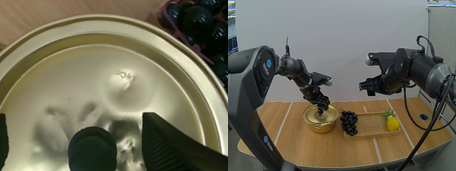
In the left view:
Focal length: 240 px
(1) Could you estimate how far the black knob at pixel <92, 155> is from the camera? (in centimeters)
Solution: 11.7 centimeters
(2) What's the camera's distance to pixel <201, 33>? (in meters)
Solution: 0.174 meters
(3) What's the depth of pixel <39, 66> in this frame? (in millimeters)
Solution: 152 millimeters
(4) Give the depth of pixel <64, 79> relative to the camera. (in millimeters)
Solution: 151 millimeters
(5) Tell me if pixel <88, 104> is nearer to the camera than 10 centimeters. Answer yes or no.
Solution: no
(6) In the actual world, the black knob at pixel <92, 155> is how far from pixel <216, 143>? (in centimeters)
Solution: 7.8 centimeters
